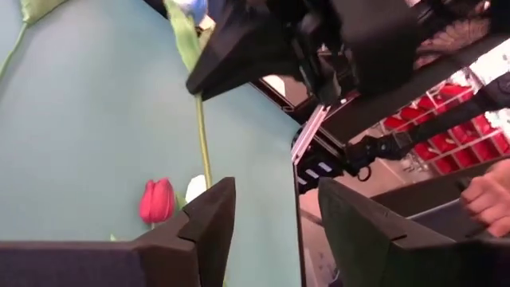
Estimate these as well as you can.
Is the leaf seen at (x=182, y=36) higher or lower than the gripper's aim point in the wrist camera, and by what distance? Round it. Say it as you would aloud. Up: seven centimetres.
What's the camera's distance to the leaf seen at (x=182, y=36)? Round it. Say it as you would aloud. Eighteen centimetres.
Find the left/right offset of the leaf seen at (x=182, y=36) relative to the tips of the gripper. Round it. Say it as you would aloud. Left: six centimetres.
